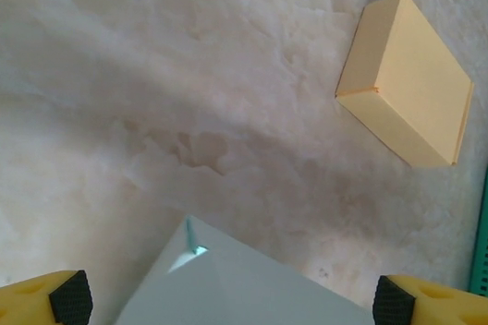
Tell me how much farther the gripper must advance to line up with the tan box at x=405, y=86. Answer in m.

0.243

